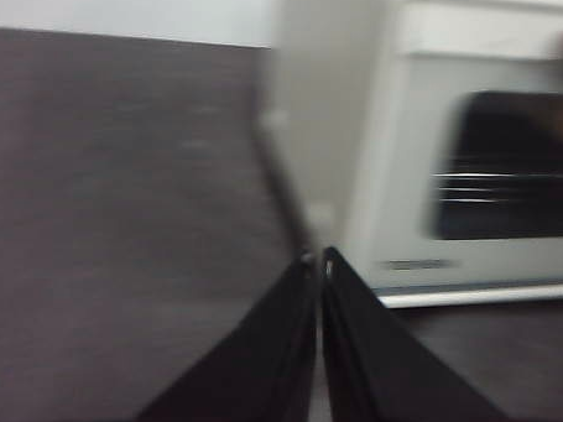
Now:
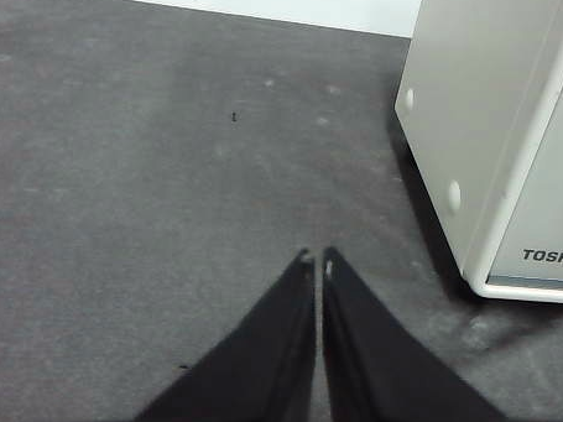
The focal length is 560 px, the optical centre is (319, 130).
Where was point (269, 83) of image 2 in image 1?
[132, 108]
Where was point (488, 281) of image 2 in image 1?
hidden
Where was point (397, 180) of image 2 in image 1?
[272, 199]
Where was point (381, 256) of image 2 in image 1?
[253, 282]
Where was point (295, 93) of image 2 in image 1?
[162, 116]
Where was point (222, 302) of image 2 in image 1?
[85, 359]
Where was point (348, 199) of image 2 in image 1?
[219, 226]
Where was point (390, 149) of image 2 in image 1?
[262, 166]
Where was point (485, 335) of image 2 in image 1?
hidden
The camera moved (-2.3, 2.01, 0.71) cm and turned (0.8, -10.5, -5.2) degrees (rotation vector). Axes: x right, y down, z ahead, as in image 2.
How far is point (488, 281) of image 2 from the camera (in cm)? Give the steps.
In image 1: hidden, so can't triangulate
Depth: about 29.0 cm
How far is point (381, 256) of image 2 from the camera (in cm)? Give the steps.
In image 1: (253, 282)
Lens distortion: small
Without the rotation = (253, 282) rotated by (-0.8, 10.5, 5.2) degrees = (342, 287)
Parallax in x = 342 - 381 = -39 px
Pixels from centre = 342 - 319 = 23 px
Depth = (focal length * move right - pixels from centre * move ahead) / parallax = (560 * (-2.3) - 23 * 0.71) / (-39) = (-1288 - 16.33) / (-39) = -1304.33 / (-39) = 33.4 cm
